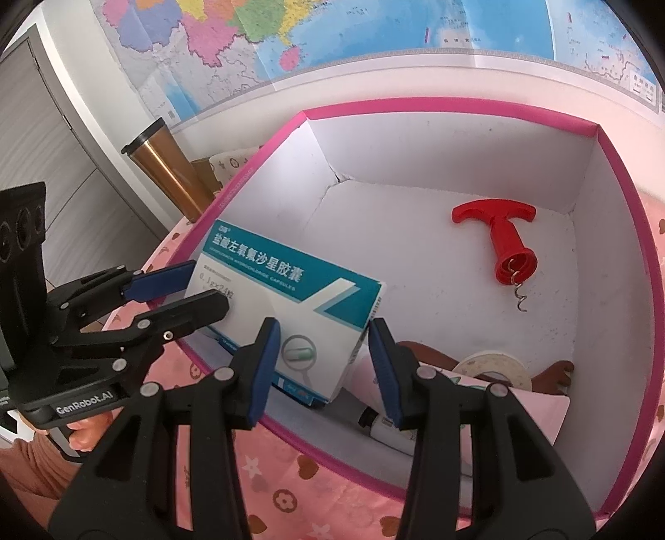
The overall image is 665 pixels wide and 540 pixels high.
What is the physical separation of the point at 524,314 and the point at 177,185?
47.3 cm

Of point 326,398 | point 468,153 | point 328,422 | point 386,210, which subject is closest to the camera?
point 326,398

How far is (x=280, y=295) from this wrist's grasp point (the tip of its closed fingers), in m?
0.029

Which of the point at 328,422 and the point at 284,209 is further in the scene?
the point at 284,209

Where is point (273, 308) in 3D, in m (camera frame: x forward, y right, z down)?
(0.130, -0.025, 0.025)

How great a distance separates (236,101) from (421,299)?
14.55 inches

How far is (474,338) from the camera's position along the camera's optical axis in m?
0.150

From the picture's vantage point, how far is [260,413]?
0.238 feet

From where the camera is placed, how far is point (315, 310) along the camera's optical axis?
0.122 m

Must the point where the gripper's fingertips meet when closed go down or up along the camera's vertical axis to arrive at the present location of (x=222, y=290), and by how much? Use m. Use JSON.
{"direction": "up", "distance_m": 0.019}

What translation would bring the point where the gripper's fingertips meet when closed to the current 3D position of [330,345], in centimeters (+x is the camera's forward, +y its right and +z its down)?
(-1.5, 0.3, 0.3)

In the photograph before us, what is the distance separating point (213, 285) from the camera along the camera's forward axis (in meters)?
0.147

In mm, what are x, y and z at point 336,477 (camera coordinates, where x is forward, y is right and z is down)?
(129, 10, 150)

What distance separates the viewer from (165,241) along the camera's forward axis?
427mm

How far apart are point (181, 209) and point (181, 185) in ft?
0.168

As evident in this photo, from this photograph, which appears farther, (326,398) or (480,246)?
(480,246)

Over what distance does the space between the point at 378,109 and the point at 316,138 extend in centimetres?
8.8

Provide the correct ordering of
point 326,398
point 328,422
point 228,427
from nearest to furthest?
point 228,427 < point 326,398 < point 328,422

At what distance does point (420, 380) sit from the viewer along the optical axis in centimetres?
7.1

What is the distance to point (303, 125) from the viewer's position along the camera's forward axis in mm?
243

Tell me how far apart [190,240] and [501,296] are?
0.786 ft

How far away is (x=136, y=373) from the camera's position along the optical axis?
0.074 meters

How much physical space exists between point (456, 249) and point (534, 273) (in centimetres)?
7.3

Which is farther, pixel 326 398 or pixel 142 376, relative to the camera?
pixel 326 398

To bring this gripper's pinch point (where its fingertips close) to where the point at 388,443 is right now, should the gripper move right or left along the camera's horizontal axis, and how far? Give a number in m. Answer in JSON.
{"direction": "right", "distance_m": 0.039}

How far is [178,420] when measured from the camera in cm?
6.1

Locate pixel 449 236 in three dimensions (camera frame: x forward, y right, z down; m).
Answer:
(0.204, 0.111, -0.021)
